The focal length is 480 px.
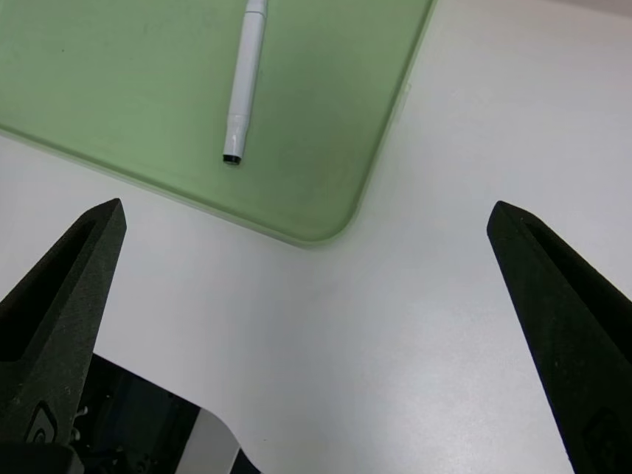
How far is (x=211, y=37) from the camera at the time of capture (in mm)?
379

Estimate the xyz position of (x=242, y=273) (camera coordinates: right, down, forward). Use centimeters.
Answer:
(-5.7, 2.8, 36.3)

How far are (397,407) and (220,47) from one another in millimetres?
304

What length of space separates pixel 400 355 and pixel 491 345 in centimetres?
6.1

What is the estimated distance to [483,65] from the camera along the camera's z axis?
0.354 meters

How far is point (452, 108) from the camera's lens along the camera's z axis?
1.162 feet

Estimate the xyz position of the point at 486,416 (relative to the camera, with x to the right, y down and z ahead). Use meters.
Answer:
(0.113, 0.121, 0.335)

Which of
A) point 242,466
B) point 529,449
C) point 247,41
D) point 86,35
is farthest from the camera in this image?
point 242,466

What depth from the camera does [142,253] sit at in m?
0.374

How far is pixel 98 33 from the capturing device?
1.288 feet

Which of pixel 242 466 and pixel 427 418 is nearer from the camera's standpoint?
pixel 427 418

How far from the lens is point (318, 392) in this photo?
34.9 centimetres

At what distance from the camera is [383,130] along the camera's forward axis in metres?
0.356

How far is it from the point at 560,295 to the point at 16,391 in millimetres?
91

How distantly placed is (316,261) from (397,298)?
6.3 cm

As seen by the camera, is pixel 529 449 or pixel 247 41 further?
pixel 247 41

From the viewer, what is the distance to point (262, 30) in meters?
0.366

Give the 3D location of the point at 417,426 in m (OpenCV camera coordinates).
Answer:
(0.069, 0.131, 0.339)

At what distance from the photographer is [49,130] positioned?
1.285 ft

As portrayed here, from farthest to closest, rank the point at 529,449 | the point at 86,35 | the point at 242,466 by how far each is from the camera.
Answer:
the point at 242,466 → the point at 86,35 → the point at 529,449

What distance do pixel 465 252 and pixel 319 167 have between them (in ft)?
0.392

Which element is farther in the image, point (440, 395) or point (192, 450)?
point (192, 450)

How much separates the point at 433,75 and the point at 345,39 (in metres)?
0.071
